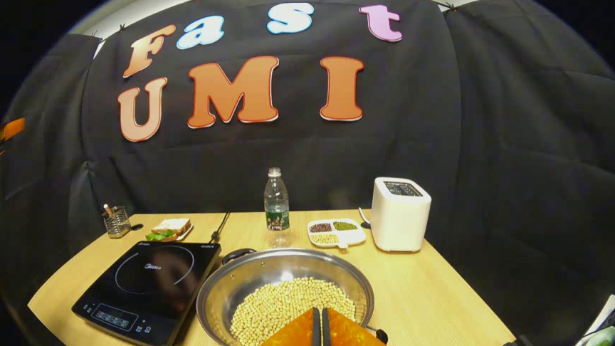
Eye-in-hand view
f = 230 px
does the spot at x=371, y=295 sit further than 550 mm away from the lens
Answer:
no
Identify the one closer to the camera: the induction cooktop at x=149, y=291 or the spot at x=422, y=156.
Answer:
The induction cooktop at x=149, y=291 is closest.
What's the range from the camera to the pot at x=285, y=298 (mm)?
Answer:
Approximately 334 mm.
